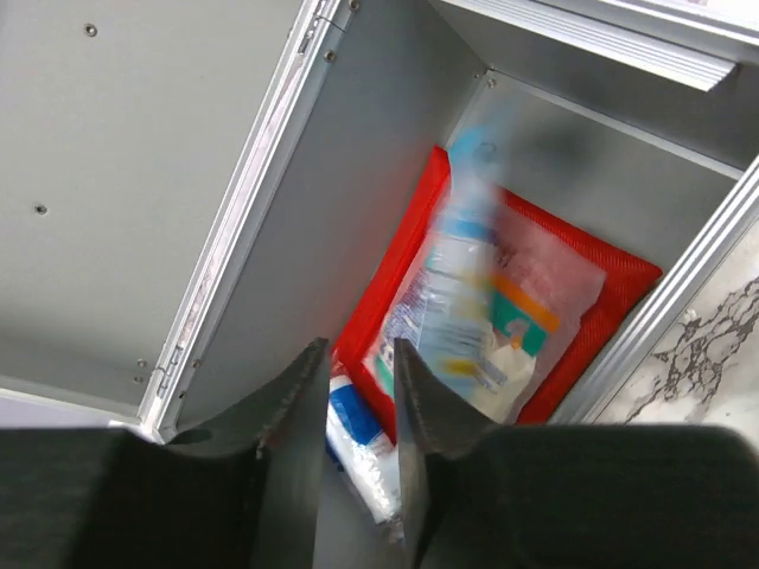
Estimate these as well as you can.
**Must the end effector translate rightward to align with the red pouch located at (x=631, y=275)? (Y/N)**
Y.

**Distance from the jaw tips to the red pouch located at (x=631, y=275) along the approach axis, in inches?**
Roughly 1.9 inches.

